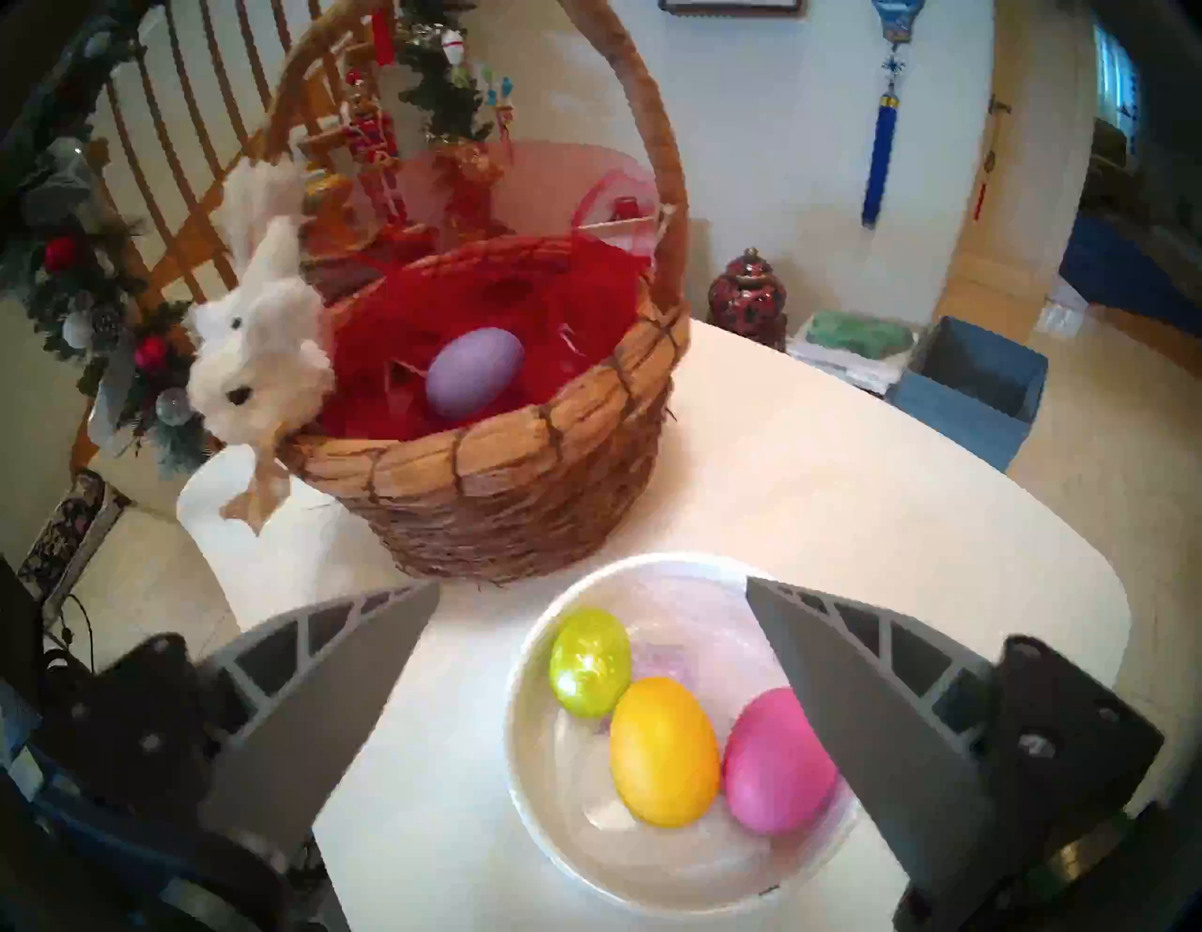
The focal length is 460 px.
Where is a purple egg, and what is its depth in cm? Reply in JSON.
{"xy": [475, 370], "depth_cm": 21.2}
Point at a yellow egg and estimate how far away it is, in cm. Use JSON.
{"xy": [663, 748], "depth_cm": 15.1}
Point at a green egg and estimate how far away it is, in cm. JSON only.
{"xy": [589, 661], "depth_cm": 17.9}
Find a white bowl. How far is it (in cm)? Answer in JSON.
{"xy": [520, 722], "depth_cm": 17.0}
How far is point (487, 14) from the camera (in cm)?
102.7
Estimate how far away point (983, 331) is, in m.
1.133
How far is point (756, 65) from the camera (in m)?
1.011
